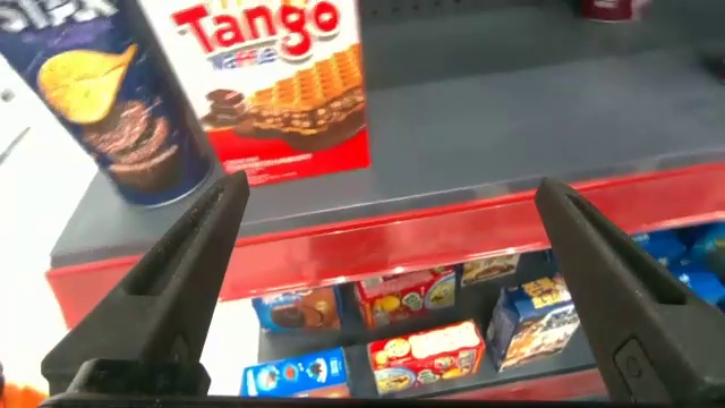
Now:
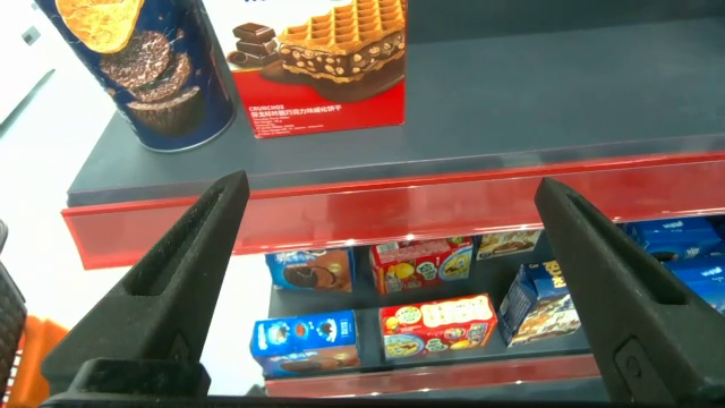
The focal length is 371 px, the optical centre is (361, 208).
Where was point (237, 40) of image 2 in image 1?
[210, 104]
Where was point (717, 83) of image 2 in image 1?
[648, 110]
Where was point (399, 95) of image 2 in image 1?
[363, 141]
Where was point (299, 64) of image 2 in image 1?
[268, 120]
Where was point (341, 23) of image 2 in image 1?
[304, 83]
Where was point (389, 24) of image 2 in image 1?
[347, 81]
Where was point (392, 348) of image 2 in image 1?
[384, 383]
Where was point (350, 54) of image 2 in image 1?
[314, 109]
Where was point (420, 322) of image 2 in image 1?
[410, 354]
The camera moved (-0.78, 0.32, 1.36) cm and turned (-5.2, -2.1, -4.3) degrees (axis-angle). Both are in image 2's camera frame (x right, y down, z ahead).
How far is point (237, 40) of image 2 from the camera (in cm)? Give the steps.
Match in image 1: (210, 104)
Lens distortion: small
Corrected for the turn = (210, 104) rotated by (5.2, 2.1, 4.3) degrees = (231, 58)
Disparity in y = 58 - 40 = 18 px
Pixels from centre = 58 - 208 = -150 px
Depth = (focal length × move down - pixels from centre × move ahead) / disparity = (371 × 0.32 - (-150) × 1.36) / 18 = (118.72 - (-204)) / 18 = 322.72 / 18 = 17.9 cm
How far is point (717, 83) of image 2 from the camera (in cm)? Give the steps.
Match in image 1: (648, 110)
Lens distortion: small
Corrected for the turn = (648, 110) rotated by (5.2, 2.1, 4.3) degrees = (687, 93)
Disparity in x = 687 - 717 = -30 px
Pixels from centre = 687 - 361 = 326 px
Depth = (focal length × move right - pixels from centre × move ahead) / disparity = (371 × (-0.78) - 326 × 1.36) / (-30) = (-289.38 - 443.36) / (-30) = -732.74 / (-30) = 24.4 cm
